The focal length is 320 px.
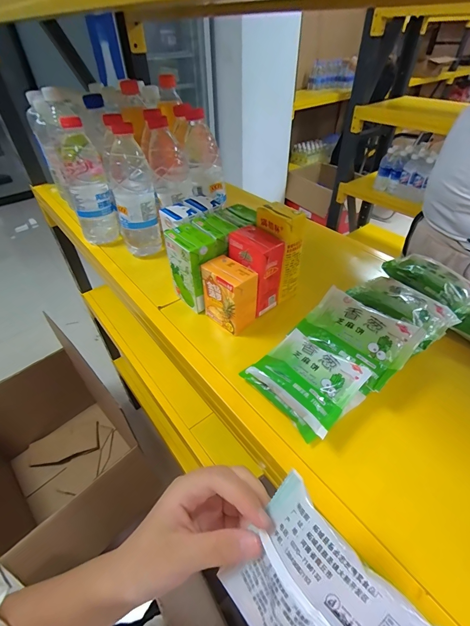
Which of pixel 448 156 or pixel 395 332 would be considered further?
pixel 448 156

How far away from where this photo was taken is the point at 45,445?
4.739 feet

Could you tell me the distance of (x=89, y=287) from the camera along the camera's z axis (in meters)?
1.068

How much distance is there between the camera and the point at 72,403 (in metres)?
1.494

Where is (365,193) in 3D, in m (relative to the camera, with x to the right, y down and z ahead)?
(0.791, -0.727, 1.911)

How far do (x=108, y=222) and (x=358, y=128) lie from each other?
164.3 cm

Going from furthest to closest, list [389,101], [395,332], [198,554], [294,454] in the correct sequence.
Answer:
[389,101] → [395,332] → [294,454] → [198,554]

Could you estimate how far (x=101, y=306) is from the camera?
1.139 meters

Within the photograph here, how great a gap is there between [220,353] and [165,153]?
337 mm

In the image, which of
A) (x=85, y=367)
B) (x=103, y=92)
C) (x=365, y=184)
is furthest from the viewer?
(x=365, y=184)

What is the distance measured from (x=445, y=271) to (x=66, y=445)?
5.296 ft

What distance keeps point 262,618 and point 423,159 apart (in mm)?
1889

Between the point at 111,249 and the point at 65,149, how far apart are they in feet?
0.592

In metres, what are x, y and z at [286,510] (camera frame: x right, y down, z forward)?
(0.032, 0.121, 0.194)

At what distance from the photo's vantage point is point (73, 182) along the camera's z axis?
0.558m

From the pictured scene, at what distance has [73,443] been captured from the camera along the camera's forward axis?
1.453m

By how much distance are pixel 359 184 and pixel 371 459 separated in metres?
1.916

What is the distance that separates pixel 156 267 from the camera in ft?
1.895

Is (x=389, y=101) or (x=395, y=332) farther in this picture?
(x=389, y=101)

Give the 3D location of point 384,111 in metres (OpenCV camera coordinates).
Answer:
(0.792, -1.071, 1.672)

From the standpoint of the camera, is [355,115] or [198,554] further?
[355,115]

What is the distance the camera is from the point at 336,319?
0.369 meters

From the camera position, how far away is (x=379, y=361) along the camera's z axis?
332mm
